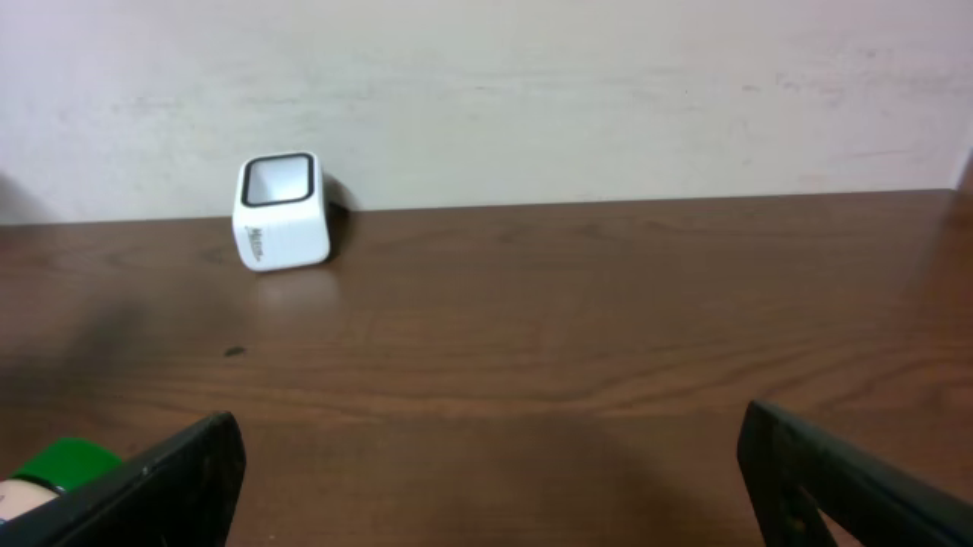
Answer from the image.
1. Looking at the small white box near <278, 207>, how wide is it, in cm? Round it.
9 cm.
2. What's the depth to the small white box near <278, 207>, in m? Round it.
0.47 m.
